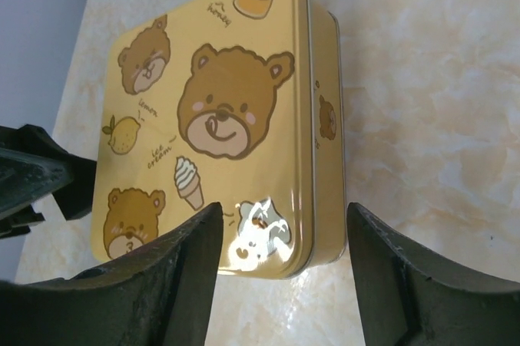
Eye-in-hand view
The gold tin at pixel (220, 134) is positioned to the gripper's left.
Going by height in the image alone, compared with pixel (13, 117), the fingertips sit lower.
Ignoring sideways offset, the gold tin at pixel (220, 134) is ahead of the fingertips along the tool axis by 6.2 centimeters.
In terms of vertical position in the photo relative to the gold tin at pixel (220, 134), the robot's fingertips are further down.
